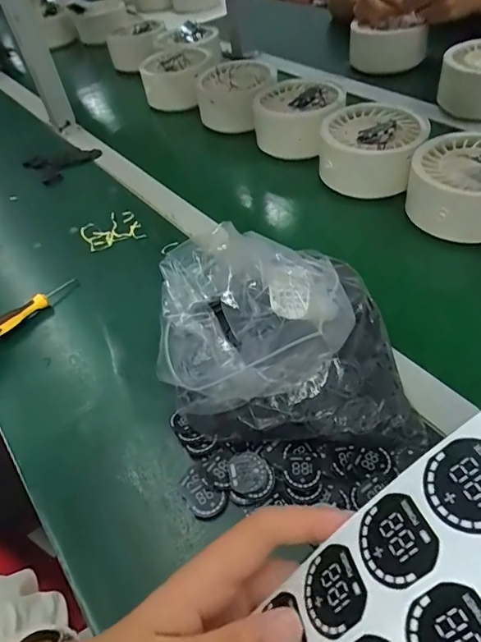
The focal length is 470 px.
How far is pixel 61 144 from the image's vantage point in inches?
33.81

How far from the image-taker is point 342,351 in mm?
385

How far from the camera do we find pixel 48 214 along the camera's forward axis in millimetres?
779

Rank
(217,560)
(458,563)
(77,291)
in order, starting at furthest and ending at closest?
(77,291) → (217,560) → (458,563)

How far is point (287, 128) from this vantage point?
648mm

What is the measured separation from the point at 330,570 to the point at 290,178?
0.63 metres

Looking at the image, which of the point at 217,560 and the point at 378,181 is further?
the point at 378,181

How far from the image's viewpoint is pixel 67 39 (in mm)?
1174

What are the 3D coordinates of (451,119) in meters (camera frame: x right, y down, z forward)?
(0.330, -0.314, 0.729)

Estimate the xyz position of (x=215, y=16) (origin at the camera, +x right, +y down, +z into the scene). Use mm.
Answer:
(-59, -712, 1095)

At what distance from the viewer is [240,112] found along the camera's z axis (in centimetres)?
74.7

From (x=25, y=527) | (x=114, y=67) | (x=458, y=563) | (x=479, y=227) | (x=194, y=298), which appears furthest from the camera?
(x=114, y=67)

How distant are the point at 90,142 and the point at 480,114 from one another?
658mm

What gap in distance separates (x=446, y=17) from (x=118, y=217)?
646 millimetres

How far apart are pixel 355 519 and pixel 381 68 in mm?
904

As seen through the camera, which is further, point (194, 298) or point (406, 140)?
point (406, 140)

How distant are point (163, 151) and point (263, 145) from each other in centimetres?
26.9

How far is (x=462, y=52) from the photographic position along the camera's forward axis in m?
0.71

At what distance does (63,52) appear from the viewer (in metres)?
1.18

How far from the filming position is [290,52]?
1120mm

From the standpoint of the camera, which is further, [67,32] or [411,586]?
[67,32]

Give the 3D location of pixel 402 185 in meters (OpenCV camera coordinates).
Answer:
(0.206, -0.171, 0.593)
